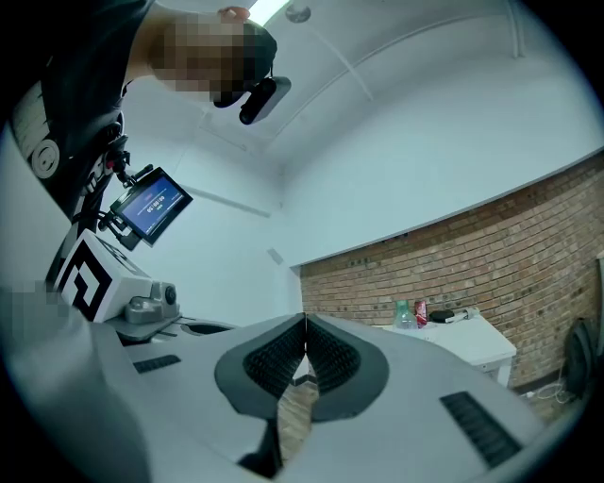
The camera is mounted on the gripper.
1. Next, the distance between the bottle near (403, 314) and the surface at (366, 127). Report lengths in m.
Estimated: 1.783 m.
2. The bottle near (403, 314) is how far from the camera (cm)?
That's 57.5 cm.
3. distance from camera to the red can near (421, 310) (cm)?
Approximately 78.0 cm.
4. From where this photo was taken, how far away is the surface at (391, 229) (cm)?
I'd estimate 97.0 cm.
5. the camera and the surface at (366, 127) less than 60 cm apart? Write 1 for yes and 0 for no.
0
